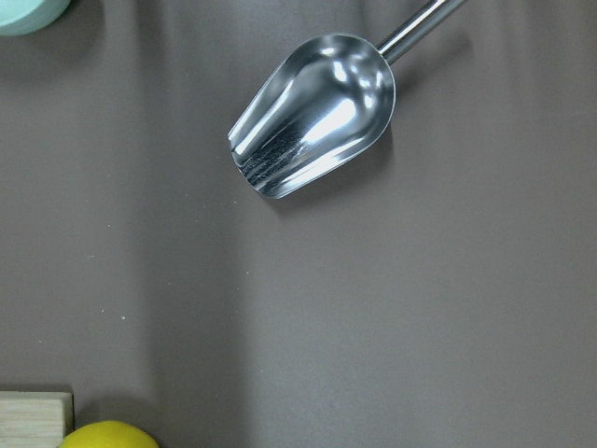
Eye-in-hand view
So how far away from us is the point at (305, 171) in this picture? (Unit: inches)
approx. 13.8 inches
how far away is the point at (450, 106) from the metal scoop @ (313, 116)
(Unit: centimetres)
approx. 12.2 centimetres
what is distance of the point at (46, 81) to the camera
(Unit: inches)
approx. 15.3 inches
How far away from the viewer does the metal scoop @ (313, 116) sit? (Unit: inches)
approx. 13.6 inches
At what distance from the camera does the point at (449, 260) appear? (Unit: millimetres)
approx. 371 millimetres
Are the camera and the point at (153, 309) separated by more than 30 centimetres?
yes
